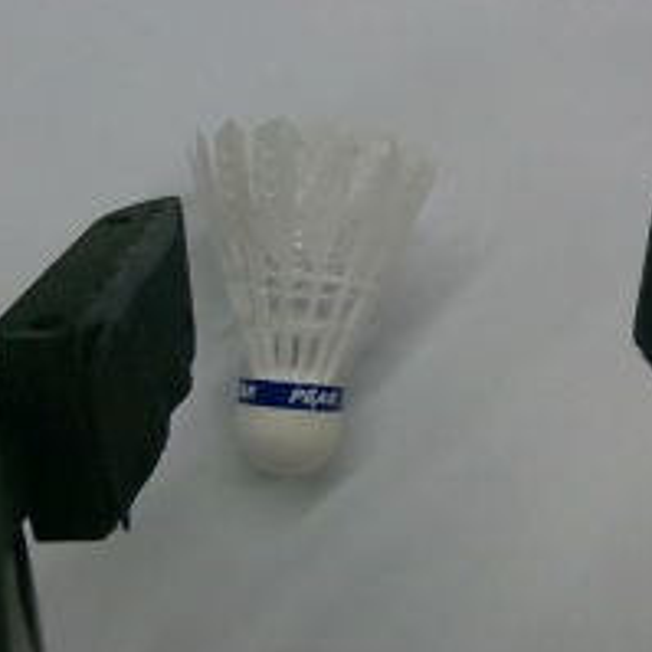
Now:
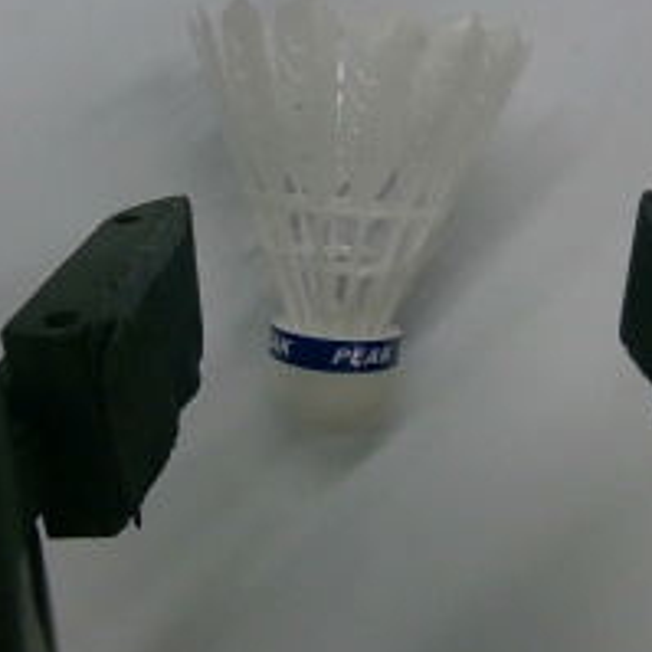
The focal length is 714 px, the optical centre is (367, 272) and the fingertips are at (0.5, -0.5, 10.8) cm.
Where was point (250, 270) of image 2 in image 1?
[226, 343]
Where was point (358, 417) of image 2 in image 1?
[313, 452]
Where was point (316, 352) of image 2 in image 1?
[276, 392]
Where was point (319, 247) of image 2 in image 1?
[280, 305]
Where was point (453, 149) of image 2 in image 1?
[383, 233]
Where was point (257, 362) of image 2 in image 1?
[227, 417]
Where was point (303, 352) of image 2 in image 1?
[266, 393]
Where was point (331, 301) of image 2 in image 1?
[288, 352]
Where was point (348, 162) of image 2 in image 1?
[305, 240]
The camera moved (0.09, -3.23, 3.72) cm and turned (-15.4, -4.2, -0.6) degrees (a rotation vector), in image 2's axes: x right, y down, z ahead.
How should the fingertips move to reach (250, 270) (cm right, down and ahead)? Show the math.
In image 1: (226, 343)
Lens distortion: small
Without the rotation = (226, 343) rotated by (15.4, 4.2, 0.6) degrees = (279, 149)
Disparity in y = 149 - 270 = -121 px
Pixels from centre = 149 - 272 = -123 px
Depth = (focal length · move down - pixels from centre · move ahead) / disparity = (714 · (-3.23) - (-123) · 3.72) / (-121) = (-2306.22 - (-457.56)) / (-121) = -1848.66 / (-121) = 15.3 cm
Right of the camera = (x - centre x) · depth / focal length = (250 - 367) · 15.3 / 714 = -2.5 cm
Down from the camera = (y - centre y) · depth / focal length = (270 - 272) · 15.3 / 714 = 0.0 cm
From the fingertips = (right, down, depth) - fingertips = (-2.5, 0.0, 15.3) - (0.5, -0.5, 10.8) = (-3.0, 0.5, 4.5) cm
Would the fingertips close on that exact spot? no
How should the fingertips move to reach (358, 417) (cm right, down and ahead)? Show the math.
In image 1: (313, 452)
Lens distortion: small
Without the rotation = (313, 452) rotated by (15.4, 4.2, 0.6) degrees = (366, 256)
Disparity in y = 256 - 417 = -161 px
Pixels from centre = 256 - 272 = -16 px
Depth = (focal length · move down - pixels from centre · move ahead) / disparity = (714 · (-3.23) - (-16) · 3.72) / (-161) = (-2306.22 - (-59.52)) / (-161) = -2246.7 / (-161) = 14.0 cm
Right of the camera = (x - centre x) · depth / focal length = (358 - 367) · 14.0 / 714 = -0.2 cm
Down from the camera = (y - centre y) · depth / focal length = (417 - 272) · 14.0 / 714 = 2.8 cm
From the fingertips = (right, down, depth) - fingertips = (-0.2, 2.8, 14.0) - (0.5, -0.5, 10.8) = (-0.7, 3.3, 3.2) cm
Would the fingertips close on that exact spot? no
